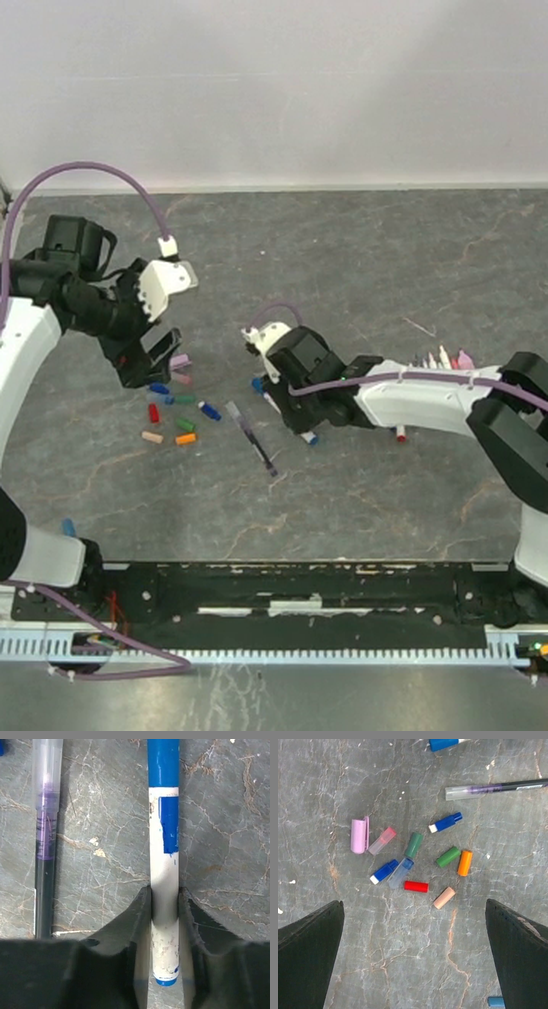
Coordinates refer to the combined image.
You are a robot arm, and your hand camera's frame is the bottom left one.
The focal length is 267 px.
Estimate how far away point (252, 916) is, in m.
0.155
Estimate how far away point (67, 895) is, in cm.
15.6
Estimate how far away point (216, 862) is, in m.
0.147
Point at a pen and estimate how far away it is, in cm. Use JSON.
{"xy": [163, 812], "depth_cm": 12.5}
